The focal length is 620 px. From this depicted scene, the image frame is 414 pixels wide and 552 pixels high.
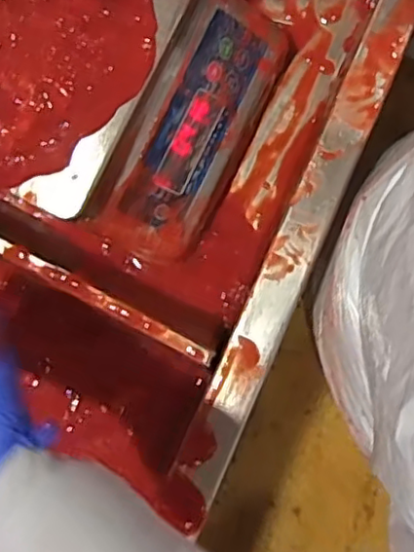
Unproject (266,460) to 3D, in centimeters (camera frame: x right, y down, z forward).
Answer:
(11.8, 33.5, 133.8)

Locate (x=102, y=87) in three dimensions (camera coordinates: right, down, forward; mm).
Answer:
(-76, -138, 432)

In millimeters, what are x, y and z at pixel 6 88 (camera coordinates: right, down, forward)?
(-144, -135, 424)

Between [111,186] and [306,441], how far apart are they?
990mm

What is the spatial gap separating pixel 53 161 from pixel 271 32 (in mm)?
217

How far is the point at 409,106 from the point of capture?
128.2cm

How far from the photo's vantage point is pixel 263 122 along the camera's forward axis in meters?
0.552

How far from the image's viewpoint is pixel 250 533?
4.271ft

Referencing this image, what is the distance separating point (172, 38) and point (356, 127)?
0.174 meters

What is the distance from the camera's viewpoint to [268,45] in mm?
501

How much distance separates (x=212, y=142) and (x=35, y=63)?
160 millimetres

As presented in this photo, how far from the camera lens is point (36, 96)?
1.377 feet

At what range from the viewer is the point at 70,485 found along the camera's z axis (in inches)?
14.87

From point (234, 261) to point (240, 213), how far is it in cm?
4.2

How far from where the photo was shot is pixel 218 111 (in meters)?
0.499

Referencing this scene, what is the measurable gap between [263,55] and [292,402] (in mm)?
963

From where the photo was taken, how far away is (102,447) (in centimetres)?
55.7

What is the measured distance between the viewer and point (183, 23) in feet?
1.503
